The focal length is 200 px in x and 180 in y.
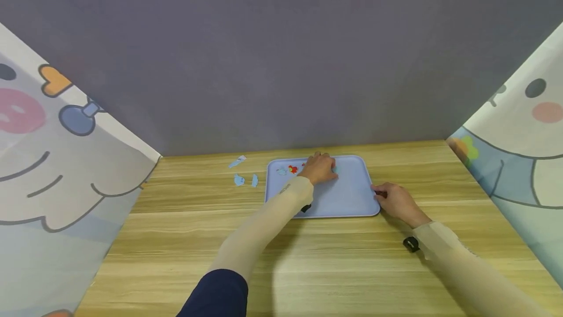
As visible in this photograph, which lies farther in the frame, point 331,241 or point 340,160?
point 340,160

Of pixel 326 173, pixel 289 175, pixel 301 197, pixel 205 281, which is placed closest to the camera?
pixel 205 281

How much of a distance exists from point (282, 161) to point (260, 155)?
0.091 metres

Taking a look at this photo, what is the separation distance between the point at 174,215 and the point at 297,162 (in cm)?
41.0

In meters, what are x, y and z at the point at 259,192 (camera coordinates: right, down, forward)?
(-0.071, 0.113, 0.596)

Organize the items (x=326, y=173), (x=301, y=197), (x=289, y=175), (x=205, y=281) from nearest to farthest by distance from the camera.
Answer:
1. (x=205, y=281)
2. (x=301, y=197)
3. (x=326, y=173)
4. (x=289, y=175)

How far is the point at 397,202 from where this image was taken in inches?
17.29

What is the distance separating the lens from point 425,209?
479mm

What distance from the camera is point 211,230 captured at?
0.518 meters

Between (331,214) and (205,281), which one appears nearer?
(205,281)

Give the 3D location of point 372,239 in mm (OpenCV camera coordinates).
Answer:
(210, 213, 469)

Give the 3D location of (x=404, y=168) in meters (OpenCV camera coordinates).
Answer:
(0.352, 0.034, 0.576)

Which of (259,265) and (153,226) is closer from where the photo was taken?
(259,265)

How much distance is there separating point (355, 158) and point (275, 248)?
14.80 inches

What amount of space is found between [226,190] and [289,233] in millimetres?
243

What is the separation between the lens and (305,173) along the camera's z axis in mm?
499

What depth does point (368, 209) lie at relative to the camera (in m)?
0.513

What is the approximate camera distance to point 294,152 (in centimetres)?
69.4

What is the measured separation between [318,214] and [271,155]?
0.281 metres

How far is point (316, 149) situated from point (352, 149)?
11.9cm

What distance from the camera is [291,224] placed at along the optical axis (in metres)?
0.525

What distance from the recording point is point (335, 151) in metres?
0.667

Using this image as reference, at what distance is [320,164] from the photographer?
0.511 m
